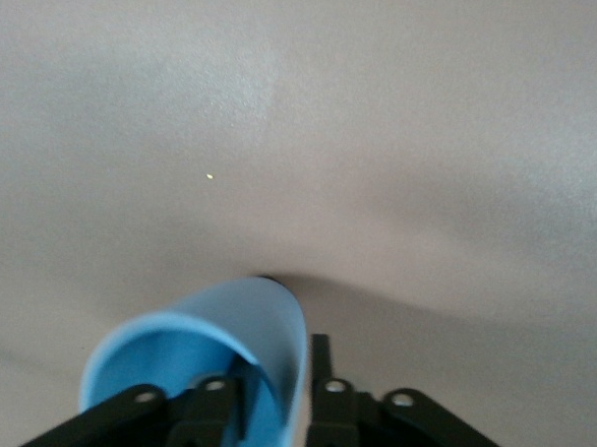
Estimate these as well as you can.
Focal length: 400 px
Input: Locate a light-blue cup and estimate the distance from the camera (millimeters).
Output: (199, 342), 188 mm
Input: How far does the camera sit from the point at (304, 154) in millimeters?
Output: 216 mm
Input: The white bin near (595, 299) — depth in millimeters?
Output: not in view
